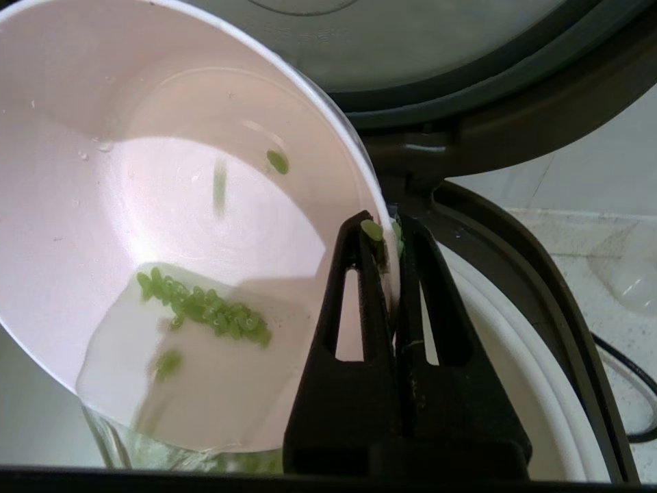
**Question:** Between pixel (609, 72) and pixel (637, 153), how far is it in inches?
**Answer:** I get 11.4 in.

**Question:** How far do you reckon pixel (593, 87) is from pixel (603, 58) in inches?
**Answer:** approx 0.4 in

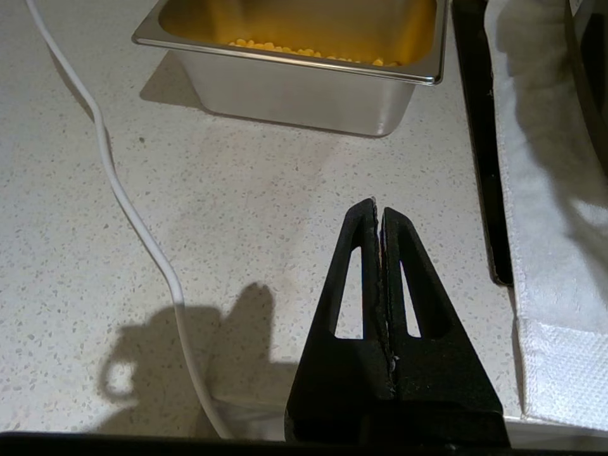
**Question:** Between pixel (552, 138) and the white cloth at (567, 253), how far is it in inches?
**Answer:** I get 4.3 in.

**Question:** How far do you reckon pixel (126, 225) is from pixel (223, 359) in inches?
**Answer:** approx 5.1 in

